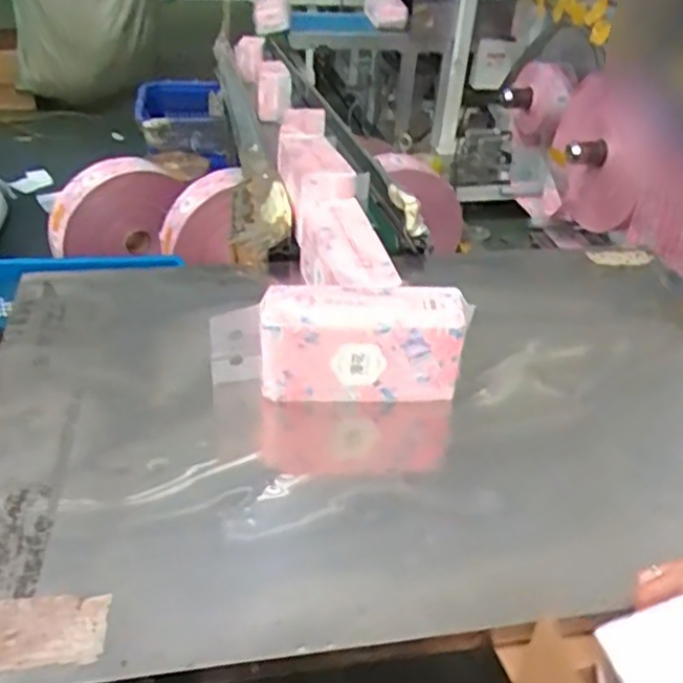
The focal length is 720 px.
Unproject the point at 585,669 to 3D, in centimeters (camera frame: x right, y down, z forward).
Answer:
(24.5, 33.1, 72.3)

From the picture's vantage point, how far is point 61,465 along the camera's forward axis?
979mm

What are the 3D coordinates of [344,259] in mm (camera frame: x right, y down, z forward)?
(4, -120, 1046)

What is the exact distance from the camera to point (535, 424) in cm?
97.3

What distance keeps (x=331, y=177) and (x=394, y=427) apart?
45.6 centimetres

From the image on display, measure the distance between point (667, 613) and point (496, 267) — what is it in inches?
36.55

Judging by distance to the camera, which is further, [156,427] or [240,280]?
[240,280]

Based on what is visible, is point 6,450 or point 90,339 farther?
point 90,339

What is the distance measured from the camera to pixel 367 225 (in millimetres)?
1099

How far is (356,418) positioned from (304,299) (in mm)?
188

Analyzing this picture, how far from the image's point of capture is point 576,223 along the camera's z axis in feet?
9.027

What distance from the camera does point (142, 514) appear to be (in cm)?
81.0

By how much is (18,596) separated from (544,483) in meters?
0.646

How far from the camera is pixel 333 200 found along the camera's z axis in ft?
3.927

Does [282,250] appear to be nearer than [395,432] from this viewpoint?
No

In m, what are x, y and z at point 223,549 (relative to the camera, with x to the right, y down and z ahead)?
(-0.130, 0.229, 0.792)

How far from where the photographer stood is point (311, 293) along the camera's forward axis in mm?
978

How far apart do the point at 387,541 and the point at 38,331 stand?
63.7 centimetres

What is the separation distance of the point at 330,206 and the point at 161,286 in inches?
13.49

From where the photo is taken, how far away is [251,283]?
132.6 centimetres

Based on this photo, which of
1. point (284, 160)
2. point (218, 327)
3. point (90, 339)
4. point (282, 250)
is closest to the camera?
point (218, 327)

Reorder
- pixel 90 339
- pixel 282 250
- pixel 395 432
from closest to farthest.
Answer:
1. pixel 395 432
2. pixel 90 339
3. pixel 282 250

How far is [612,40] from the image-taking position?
2485mm
